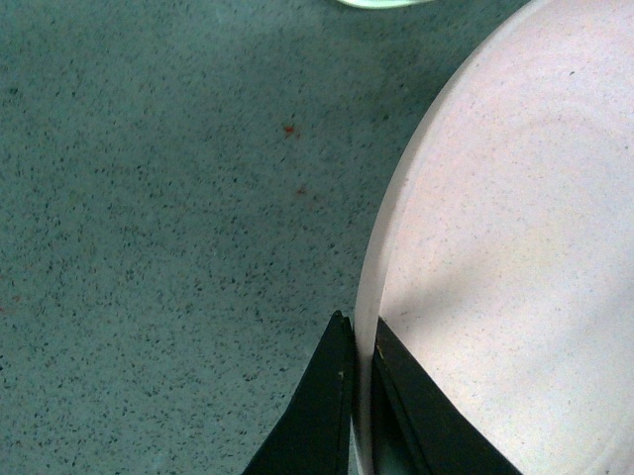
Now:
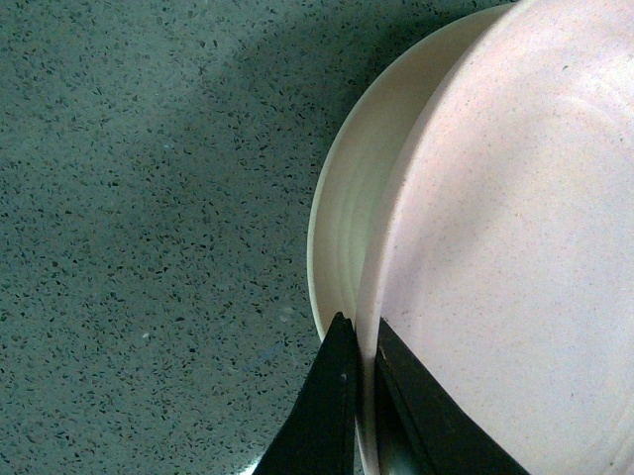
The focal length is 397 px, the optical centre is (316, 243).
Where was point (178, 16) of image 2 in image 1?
out of view
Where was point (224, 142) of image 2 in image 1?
out of view
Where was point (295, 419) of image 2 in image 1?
on the gripper
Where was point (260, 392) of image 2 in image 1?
out of view
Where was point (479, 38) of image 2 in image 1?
moved
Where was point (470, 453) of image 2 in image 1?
on the gripper
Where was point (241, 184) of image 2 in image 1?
out of view
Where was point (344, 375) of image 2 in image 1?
on the gripper
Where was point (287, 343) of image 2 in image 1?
out of view
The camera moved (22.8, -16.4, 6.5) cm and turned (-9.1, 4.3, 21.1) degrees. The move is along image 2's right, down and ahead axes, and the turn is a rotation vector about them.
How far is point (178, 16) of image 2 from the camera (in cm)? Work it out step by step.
Same point in image 1: out of view, so can't triangulate
Depth by eye ≈ 18.7 cm
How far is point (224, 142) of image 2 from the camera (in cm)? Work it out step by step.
Same point in image 1: out of view, so can't triangulate
Depth by eye ≈ 19.1 cm
